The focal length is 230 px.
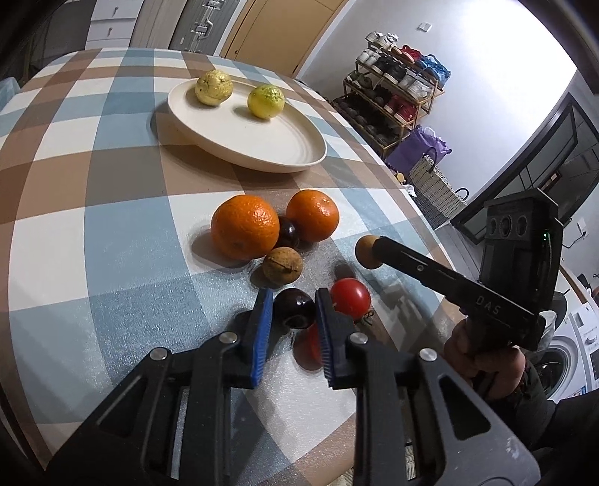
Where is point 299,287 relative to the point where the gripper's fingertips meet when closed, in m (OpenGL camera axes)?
(0.005, -0.010, -0.060)

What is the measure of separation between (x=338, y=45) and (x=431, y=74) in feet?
5.255

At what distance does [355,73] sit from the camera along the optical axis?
1.743 metres

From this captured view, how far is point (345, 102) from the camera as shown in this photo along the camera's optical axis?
6.305 feet

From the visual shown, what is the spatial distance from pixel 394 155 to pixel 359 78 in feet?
2.785

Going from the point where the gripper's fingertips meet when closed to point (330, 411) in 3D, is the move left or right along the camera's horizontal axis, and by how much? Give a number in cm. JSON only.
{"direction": "right", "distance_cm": 2.8}

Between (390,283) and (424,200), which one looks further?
(424,200)

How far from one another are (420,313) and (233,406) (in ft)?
0.821

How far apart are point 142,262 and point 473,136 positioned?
2191 millimetres

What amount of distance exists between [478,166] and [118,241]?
7.137ft

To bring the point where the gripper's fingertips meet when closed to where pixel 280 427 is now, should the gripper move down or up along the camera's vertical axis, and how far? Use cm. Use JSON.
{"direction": "down", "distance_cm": 9.4}

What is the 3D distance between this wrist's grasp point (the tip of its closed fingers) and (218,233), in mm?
65

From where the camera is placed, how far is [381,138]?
1710 mm

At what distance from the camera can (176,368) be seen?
0.204 feet

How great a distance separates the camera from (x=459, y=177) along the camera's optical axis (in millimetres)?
1550

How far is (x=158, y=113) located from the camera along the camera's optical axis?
0.749 feet

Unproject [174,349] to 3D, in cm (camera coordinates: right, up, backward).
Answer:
(-7.2, -7.0, -11.4)

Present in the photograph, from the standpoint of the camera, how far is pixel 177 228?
0.162 meters

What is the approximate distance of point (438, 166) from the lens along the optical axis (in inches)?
65.40

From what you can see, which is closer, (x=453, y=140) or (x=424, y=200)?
(x=424, y=200)

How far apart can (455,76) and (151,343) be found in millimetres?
2424

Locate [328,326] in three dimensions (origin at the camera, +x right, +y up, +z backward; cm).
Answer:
(1.4, -3.7, -8.6)

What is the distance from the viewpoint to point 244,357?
7.1cm

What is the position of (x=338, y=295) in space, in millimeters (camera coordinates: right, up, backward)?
(33, -46, -166)

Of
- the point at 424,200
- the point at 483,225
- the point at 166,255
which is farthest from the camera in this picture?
the point at 483,225

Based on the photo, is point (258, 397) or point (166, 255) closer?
point (258, 397)

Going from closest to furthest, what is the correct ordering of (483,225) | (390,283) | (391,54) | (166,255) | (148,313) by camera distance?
(148,313) → (166,255) → (390,283) → (391,54) → (483,225)
